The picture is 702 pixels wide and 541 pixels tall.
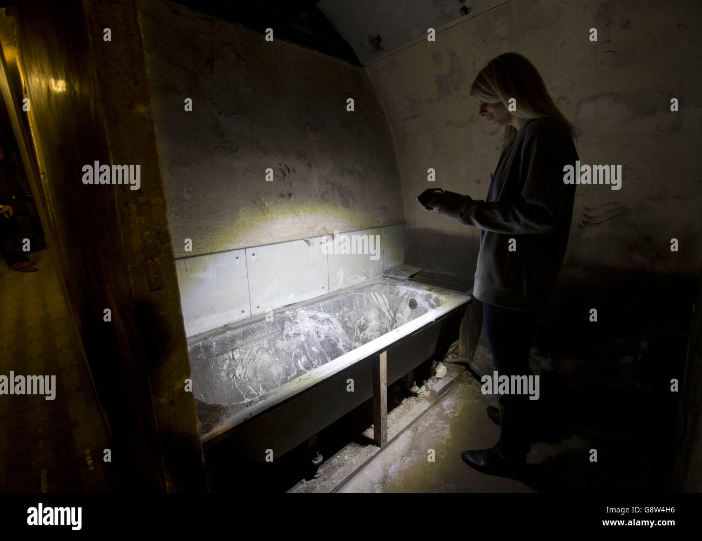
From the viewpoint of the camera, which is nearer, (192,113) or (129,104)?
(129,104)

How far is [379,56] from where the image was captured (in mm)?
3018

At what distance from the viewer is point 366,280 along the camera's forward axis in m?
3.45

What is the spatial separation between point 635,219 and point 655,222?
0.10 m

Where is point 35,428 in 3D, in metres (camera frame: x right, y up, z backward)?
(-2.35, -1.18, -2.41)

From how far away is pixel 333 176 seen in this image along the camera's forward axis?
3.06 meters

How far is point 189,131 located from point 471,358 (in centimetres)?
291

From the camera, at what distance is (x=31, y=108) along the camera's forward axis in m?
1.83

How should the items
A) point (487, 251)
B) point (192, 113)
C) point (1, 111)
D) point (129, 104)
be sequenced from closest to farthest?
point (129, 104)
point (487, 251)
point (192, 113)
point (1, 111)

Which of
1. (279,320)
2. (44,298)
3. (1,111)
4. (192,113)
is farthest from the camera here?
(1,111)

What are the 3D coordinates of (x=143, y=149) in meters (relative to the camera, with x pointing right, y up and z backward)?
(-0.55, 0.32, -0.86)

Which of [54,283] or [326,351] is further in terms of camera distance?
[54,283]

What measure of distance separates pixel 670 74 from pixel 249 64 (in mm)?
2733

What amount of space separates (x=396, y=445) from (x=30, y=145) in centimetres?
330

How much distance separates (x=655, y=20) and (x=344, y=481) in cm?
327

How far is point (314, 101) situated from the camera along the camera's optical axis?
2838 mm

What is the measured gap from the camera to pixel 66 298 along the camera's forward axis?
9.07 ft

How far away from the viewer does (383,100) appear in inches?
133

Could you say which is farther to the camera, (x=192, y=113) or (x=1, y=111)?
(x=1, y=111)

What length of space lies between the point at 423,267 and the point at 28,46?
10.8ft

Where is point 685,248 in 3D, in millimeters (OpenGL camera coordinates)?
(2131, 138, -2064)

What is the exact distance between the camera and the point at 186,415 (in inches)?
42.5

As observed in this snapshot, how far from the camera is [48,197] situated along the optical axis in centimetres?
202
